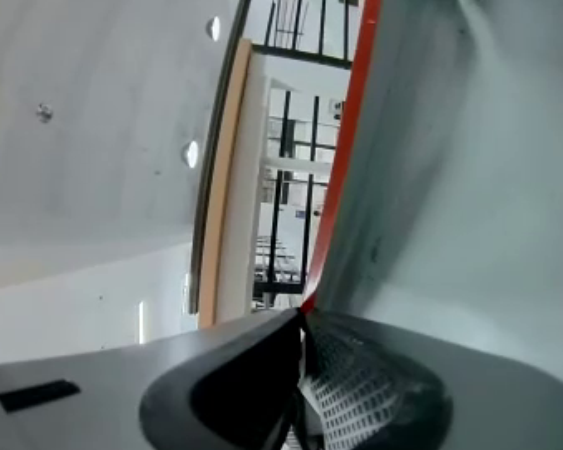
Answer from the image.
what is distance between the point at [191, 284] and the point at [138, 17]
Answer in metres. 4.85 m
Report the depth value at the point at [138, 17]. Answer in metres. 3.26 m
Relative to the point at [191, 284], how far back does the point at [98, 63] sit (metres)? 1.59 m
closer one? the point at [122, 85] / the point at [210, 274] the point at [210, 274]
depth from camera for the point at [249, 281]
Answer in metres. 0.46 m
Determine whether the point at [249, 229] is positioned at a distance of less than 0.2 m from the camera. Return a boolean. false
